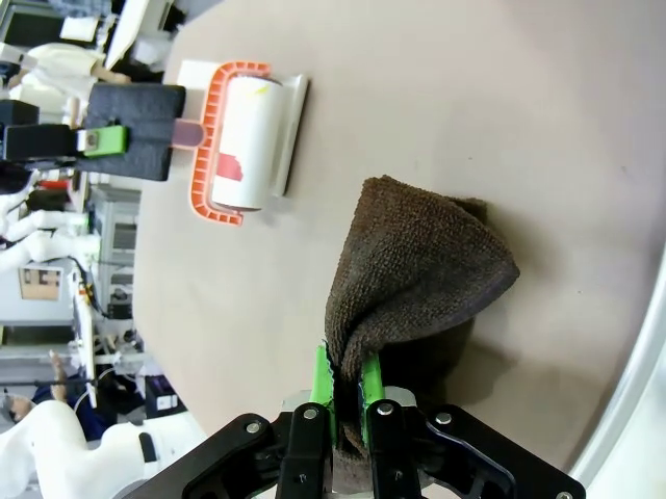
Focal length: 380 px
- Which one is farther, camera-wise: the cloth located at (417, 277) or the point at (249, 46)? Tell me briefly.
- The point at (249, 46), I'd say.
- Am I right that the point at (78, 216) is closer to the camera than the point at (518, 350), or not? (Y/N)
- N
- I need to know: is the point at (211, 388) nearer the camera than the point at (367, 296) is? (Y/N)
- N
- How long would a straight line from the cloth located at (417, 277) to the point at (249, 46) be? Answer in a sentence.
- My estimate is 14.7 in.
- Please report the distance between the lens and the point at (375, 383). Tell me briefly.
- Estimated at 4.6 in.
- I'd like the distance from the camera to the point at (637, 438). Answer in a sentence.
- The camera is 4.8 in from the point at (637, 438).
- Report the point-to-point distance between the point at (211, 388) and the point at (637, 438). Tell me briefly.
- Around 16.8 in, point to point.
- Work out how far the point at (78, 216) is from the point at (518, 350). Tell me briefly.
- Looks like 90.4 in.
